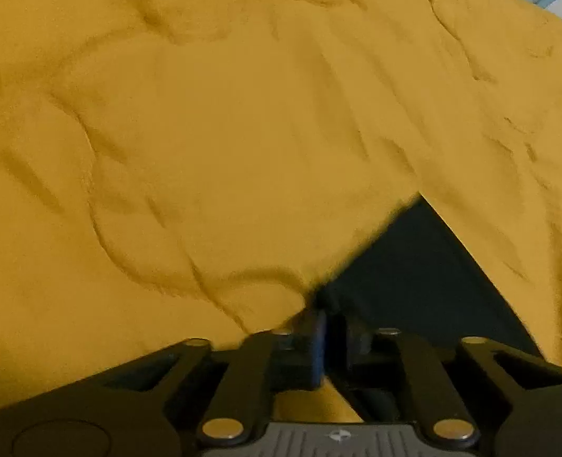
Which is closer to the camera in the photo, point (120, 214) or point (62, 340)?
point (62, 340)

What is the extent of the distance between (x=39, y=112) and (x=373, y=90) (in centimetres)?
20.9

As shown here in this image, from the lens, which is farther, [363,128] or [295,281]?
[363,128]

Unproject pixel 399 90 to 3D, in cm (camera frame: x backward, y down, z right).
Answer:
(-27.6, -10.2, 8.6)

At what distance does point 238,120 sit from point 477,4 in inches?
16.85

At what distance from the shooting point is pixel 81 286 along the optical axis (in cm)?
13.2

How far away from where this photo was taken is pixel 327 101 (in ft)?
0.761

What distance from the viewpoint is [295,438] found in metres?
0.061

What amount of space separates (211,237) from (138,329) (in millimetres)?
49

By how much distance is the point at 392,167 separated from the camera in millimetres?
237

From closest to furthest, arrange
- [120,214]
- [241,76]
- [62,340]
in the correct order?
[62,340] < [120,214] < [241,76]

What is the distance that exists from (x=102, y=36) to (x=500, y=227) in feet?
0.955

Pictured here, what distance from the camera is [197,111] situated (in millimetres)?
185

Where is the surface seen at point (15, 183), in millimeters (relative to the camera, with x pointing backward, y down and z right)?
(-132, -17, -106)

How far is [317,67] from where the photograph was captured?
24.0 cm

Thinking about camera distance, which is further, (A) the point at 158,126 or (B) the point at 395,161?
(B) the point at 395,161

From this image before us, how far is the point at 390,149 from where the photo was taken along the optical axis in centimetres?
24.3

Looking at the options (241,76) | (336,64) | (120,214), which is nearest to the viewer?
(120,214)

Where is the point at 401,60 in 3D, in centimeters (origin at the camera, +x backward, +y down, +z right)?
(-29.5, -13.6, 9.4)

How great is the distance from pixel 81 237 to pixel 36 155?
40 millimetres

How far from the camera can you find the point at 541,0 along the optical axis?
125.2cm

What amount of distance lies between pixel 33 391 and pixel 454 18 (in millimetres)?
482

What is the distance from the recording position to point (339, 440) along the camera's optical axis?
0.196 ft
